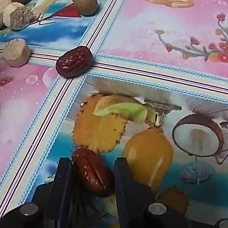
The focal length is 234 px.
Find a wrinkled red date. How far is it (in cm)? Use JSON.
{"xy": [93, 177], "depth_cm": 11.6}
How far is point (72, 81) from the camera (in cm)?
17.2
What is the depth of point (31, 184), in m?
0.130
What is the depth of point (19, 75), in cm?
18.5
